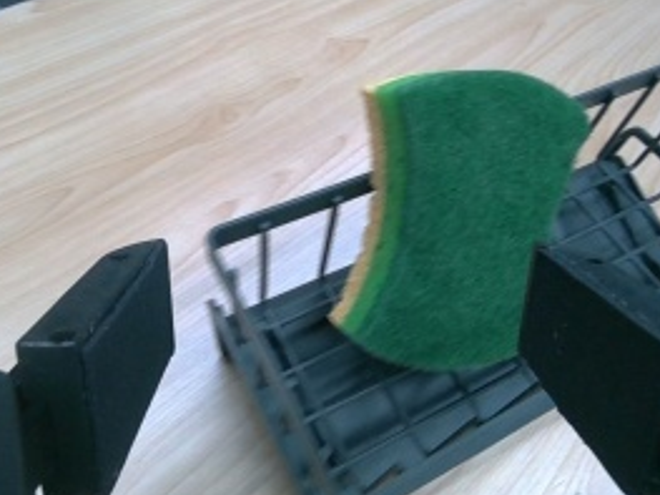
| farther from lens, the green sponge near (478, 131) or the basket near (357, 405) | The basket |
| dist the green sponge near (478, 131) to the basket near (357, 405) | 5 in |
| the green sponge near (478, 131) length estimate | 4 in |
